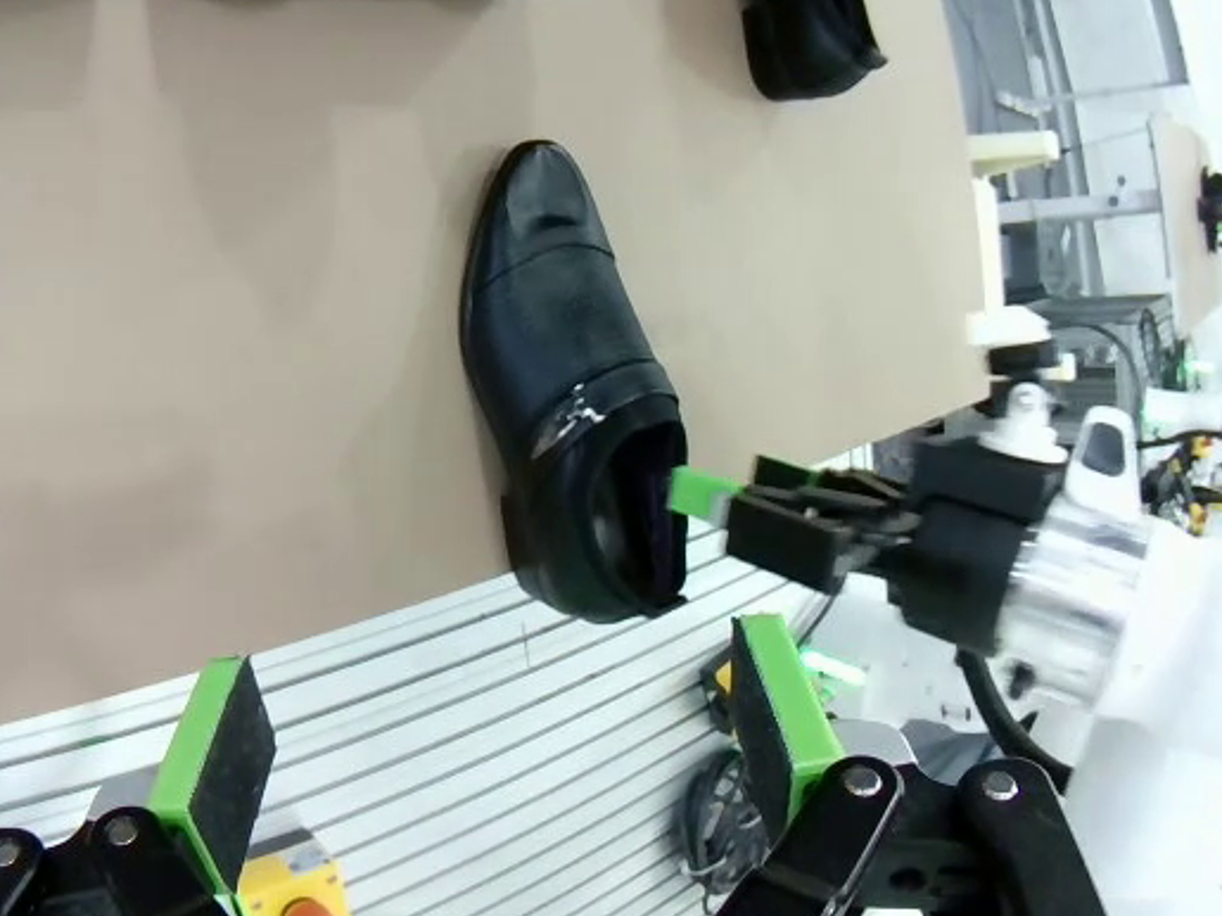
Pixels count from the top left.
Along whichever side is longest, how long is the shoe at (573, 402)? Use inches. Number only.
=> 10.5
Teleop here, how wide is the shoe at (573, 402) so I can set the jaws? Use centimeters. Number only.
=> 10.2
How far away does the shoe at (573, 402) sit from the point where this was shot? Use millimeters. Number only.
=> 443
